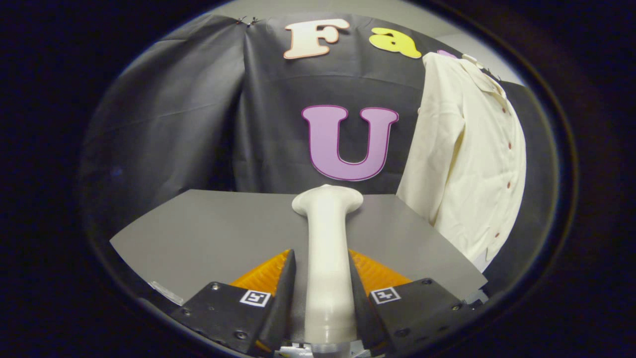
**Question:** How far away from the viewer does the grey bench @ (x=208, y=233) sit (cm)?
**Answer:** 17 centimeters

**Question:** If I'm looking through this camera, how far away is the black cloth wall @ (x=198, y=114) (cm)?
**Answer:** 32 centimeters

**Question:** What distance separates the surface at (x=202, y=269) from the camera (cm)?
**Answer:** 11 centimeters

**Question:** Now find how far the surface at (x=409, y=179) is from the black cloth wall @ (x=198, y=114). (in cm)
**Answer:** 56 centimeters

**Question:** Quick one: depth of the surface at (x=317, y=114) (cm)?
**Answer:** 51 centimeters

